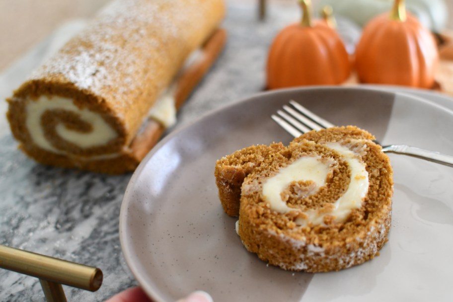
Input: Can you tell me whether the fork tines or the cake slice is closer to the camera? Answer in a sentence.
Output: The cake slice is closest.
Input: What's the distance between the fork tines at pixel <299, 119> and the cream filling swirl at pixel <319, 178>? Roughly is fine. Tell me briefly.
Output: approx 0.07 m
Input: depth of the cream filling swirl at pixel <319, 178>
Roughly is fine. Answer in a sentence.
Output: I'd say 0.34 m.
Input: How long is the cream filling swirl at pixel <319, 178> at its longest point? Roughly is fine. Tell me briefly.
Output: Best guess, 0.05 m.
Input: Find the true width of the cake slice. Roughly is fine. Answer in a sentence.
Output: I'd say 0.08 m.
